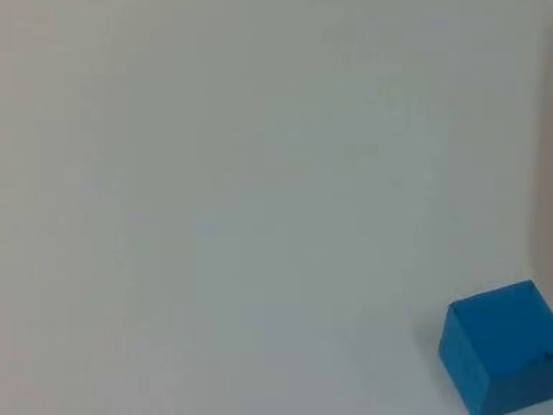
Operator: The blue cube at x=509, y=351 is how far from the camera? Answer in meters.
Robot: 0.433
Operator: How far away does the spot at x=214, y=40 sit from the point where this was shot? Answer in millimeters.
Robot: 674
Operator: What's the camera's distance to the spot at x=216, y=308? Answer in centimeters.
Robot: 51.1
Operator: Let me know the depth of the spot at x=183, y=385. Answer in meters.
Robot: 0.477
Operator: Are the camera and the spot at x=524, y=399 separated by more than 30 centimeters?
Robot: Yes.
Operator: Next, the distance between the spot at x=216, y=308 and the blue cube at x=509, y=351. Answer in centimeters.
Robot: 17.1
